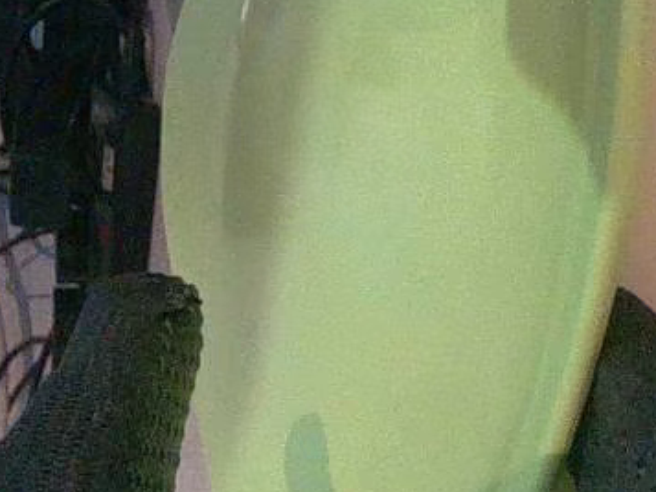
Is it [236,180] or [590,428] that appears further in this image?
[236,180]

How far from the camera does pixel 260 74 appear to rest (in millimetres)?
219

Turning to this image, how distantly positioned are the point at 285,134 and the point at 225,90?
42 mm

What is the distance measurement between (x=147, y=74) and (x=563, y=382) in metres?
0.387

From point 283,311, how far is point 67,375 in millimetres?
122

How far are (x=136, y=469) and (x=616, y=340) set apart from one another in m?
0.052

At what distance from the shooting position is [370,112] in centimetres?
16.3

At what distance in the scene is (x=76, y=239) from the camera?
42.5 centimetres

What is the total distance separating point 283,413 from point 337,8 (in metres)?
0.101

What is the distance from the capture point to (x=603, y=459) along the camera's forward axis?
0.252 feet

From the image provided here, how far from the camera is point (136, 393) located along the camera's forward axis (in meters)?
0.073

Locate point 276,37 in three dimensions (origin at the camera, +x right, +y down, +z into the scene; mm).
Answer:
(-15, -59, 211)

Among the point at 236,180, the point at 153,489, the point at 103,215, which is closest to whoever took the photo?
the point at 153,489

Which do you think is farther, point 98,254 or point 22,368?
point 22,368

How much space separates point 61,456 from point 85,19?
427 mm

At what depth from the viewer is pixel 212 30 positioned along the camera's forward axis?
236 mm

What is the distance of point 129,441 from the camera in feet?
0.228

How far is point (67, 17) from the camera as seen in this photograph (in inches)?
19.57

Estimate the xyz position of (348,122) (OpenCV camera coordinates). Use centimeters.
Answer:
(0.5, -2.9, 17.3)

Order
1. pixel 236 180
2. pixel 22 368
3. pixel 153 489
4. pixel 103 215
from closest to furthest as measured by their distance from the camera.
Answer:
pixel 153 489 < pixel 236 180 < pixel 103 215 < pixel 22 368

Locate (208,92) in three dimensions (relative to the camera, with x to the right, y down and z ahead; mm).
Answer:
(-39, -50, 241)

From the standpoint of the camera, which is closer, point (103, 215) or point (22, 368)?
point (103, 215)

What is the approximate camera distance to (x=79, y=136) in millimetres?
405
